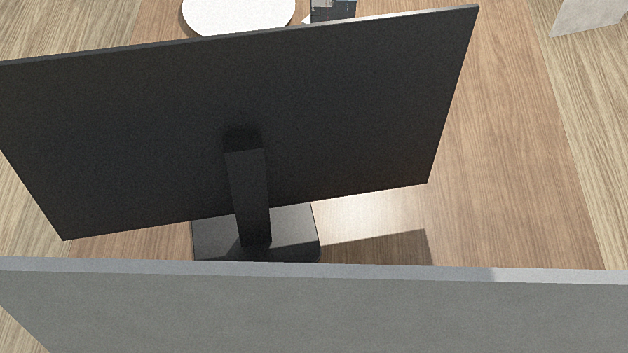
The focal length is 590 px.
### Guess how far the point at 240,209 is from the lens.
93.9 cm

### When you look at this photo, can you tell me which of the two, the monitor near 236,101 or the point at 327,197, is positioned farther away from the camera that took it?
the point at 327,197

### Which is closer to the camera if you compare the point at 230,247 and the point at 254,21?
the point at 230,247

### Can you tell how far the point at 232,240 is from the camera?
104.4 cm

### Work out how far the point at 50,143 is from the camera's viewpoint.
77.2 cm

